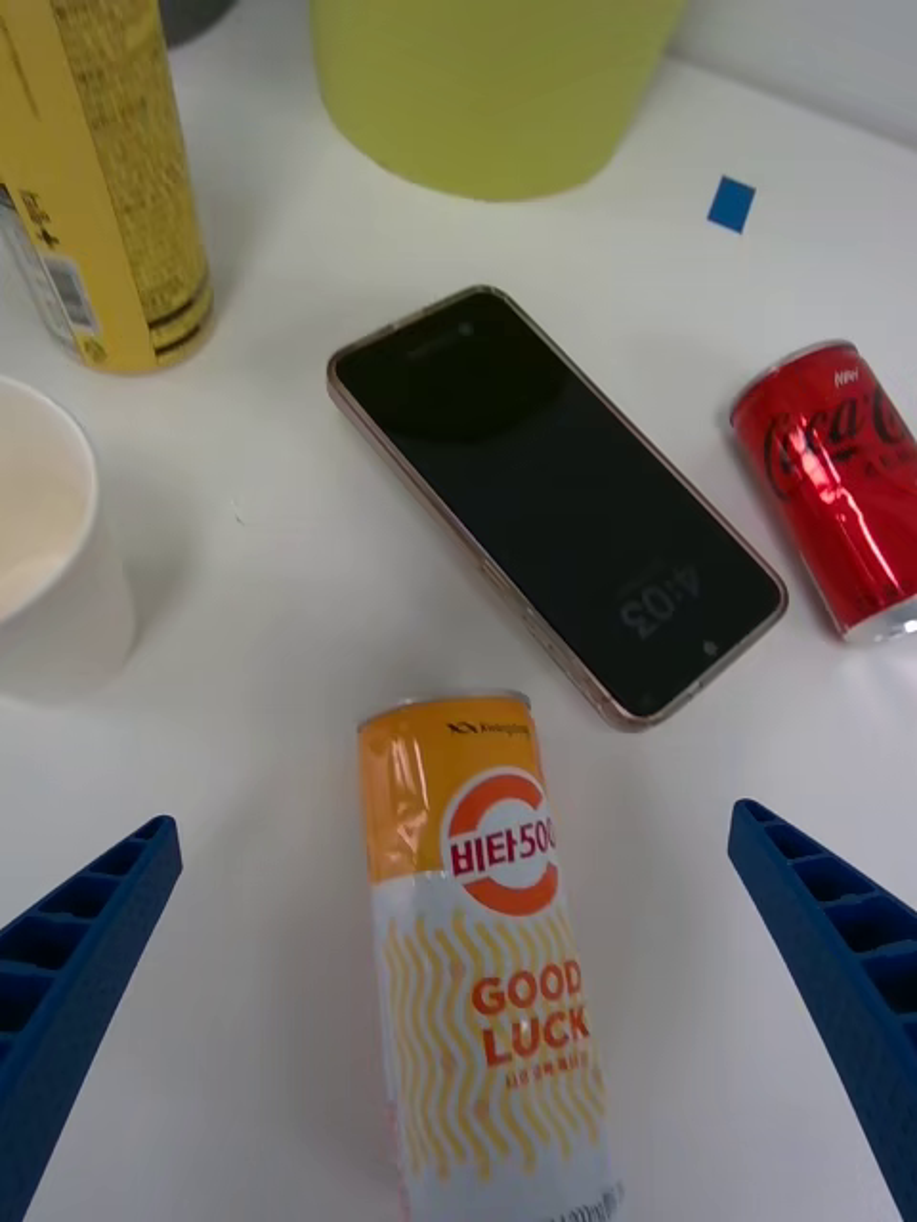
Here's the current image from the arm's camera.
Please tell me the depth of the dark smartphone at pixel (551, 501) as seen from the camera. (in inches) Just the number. 9.6
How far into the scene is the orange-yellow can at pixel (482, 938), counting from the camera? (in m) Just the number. 0.176
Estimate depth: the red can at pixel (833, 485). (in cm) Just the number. 26.3
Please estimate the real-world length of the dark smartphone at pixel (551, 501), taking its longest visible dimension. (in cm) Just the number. 16.1
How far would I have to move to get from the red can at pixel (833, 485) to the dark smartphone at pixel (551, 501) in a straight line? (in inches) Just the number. 4.1
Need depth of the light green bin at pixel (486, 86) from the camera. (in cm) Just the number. 30.3
